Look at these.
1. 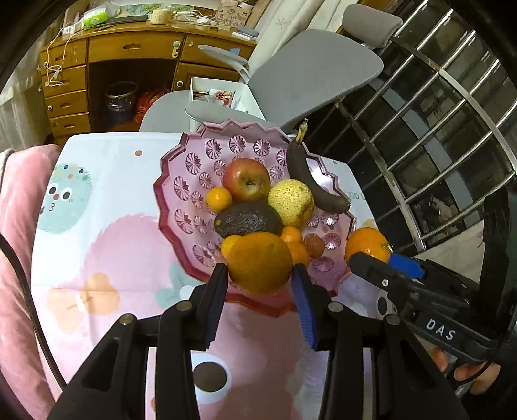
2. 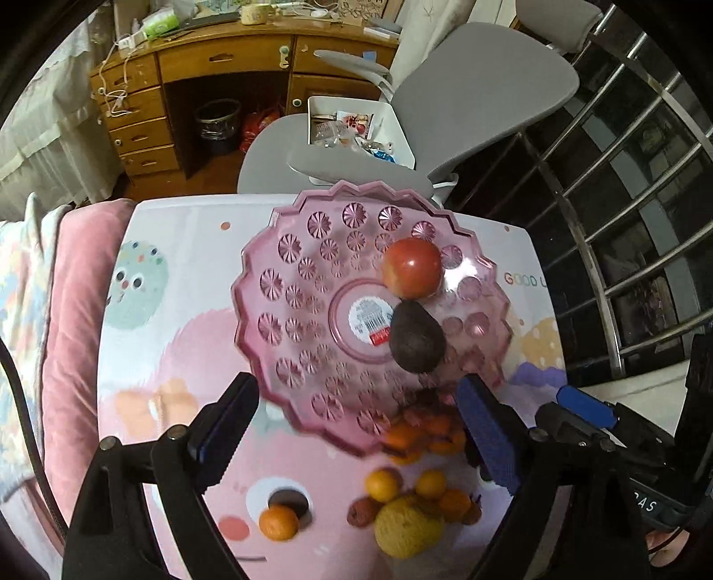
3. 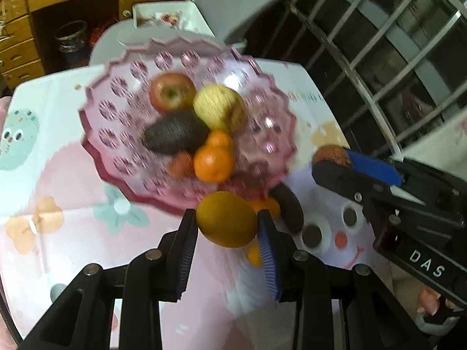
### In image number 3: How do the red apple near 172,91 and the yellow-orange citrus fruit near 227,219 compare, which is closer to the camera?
The yellow-orange citrus fruit

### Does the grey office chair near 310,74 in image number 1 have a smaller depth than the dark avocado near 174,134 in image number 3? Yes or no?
No

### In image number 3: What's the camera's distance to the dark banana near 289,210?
272 millimetres

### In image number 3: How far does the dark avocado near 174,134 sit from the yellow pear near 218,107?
64 millimetres

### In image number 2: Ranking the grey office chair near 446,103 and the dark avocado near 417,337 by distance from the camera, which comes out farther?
The grey office chair

